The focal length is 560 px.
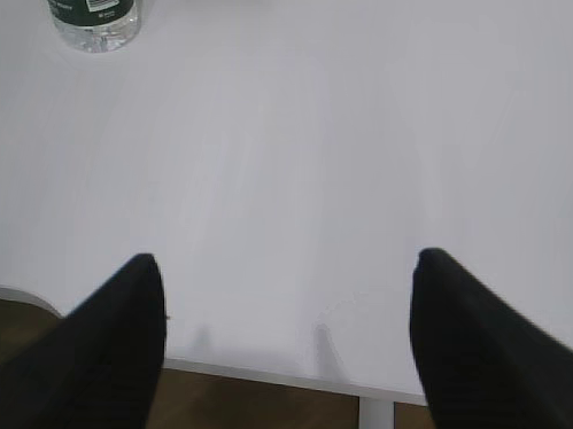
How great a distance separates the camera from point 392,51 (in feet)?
1.423

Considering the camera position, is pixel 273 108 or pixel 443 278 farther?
pixel 273 108

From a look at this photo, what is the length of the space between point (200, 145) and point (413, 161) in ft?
0.471

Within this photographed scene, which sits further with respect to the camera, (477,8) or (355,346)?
(477,8)

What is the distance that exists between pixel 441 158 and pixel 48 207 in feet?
0.828

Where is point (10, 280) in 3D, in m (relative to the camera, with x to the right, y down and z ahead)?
(-0.151, 0.036, 0.317)

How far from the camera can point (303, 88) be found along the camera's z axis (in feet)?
1.336

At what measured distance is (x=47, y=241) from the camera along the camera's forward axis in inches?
13.06

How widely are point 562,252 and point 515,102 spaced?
4.89 inches

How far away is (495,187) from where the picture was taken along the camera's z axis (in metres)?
0.367

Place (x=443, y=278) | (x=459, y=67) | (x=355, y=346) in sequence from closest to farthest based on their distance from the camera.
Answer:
(x=443, y=278) → (x=355, y=346) → (x=459, y=67)

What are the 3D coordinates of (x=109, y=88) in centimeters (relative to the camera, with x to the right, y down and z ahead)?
(-12.5, -8.9, 39.9)

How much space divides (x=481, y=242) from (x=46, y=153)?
0.280m

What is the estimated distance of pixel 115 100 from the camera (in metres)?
0.393

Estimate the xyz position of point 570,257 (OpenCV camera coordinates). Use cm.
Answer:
(17.1, 2.6, 34.2)

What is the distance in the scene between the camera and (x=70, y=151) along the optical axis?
0.367 m

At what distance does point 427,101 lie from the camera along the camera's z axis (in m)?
0.407

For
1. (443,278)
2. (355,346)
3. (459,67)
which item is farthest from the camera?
(459,67)

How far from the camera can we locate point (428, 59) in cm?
43.1

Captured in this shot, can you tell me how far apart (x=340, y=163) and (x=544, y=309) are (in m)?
0.149

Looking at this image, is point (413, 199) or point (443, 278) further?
point (413, 199)

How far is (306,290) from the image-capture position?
1.055 feet
